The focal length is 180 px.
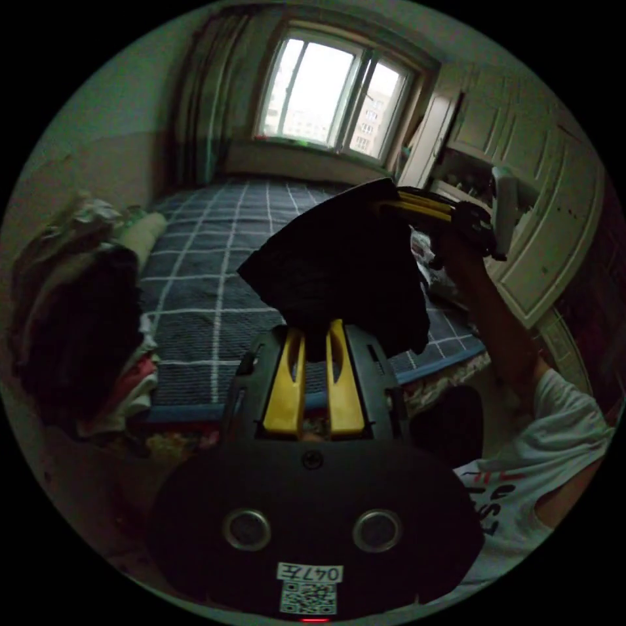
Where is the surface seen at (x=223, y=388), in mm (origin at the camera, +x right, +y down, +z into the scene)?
(-316, 261, 572)

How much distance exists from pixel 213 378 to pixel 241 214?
1.466 metres

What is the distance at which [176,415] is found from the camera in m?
0.461

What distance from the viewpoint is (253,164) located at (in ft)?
7.485

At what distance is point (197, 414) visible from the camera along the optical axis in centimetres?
48.8

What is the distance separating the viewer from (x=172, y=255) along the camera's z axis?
95.3 centimetres

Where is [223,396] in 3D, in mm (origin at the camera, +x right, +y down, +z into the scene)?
(-309, 285, 552)

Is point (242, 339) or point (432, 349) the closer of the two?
point (242, 339)

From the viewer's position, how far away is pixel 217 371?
608mm

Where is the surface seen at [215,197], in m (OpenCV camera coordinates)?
(-1.081, -1.283, 1.659)

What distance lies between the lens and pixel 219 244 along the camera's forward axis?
111.1cm

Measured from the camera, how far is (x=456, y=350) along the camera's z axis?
1017mm

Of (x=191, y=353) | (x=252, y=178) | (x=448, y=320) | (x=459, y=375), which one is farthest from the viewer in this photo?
(x=252, y=178)

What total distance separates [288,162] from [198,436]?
11.176 feet

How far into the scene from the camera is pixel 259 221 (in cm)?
143.4

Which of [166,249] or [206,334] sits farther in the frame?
[166,249]

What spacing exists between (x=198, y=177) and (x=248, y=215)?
1430mm

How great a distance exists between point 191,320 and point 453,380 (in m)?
1.446

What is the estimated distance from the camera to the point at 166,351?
59.4cm

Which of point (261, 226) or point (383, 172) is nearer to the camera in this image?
point (261, 226)

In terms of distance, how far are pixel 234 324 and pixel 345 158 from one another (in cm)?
327.2

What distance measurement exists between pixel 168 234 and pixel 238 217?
0.610 meters

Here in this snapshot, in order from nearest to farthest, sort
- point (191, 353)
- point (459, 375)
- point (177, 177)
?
1. point (191, 353)
2. point (459, 375)
3. point (177, 177)
